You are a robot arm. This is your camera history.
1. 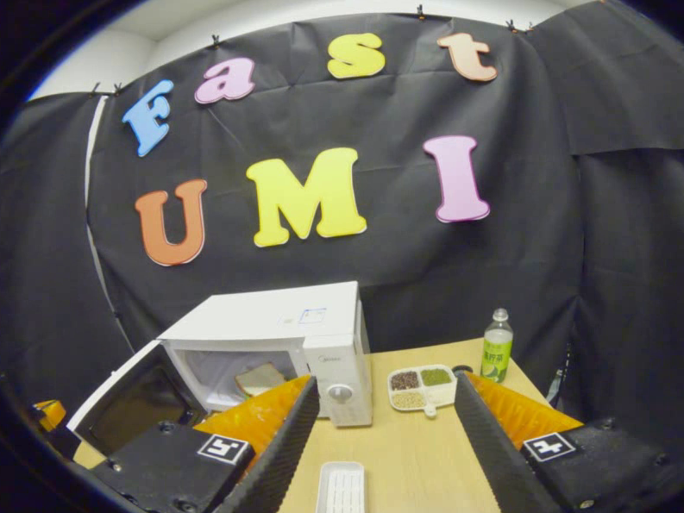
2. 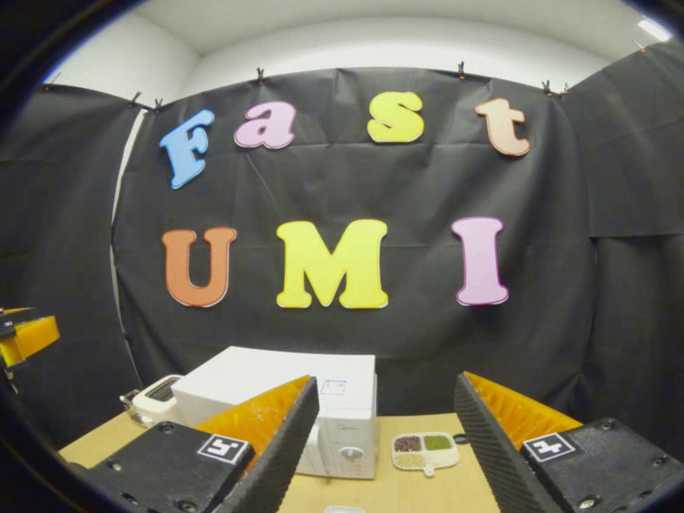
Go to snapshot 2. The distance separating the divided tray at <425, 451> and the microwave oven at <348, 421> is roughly 0.294 meters.
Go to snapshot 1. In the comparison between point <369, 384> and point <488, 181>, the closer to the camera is point <369, 384>.
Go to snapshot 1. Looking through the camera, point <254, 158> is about 0.808 meters away.
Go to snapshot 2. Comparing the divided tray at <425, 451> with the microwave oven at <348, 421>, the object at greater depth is the divided tray.
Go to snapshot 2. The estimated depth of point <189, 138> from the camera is 0.896 meters.
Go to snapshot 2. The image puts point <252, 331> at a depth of 0.870 meters.
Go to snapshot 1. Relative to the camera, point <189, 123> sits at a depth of 0.758 meters.
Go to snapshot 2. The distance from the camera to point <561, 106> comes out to 0.694 meters.
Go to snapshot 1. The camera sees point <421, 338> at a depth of 0.822 meters.
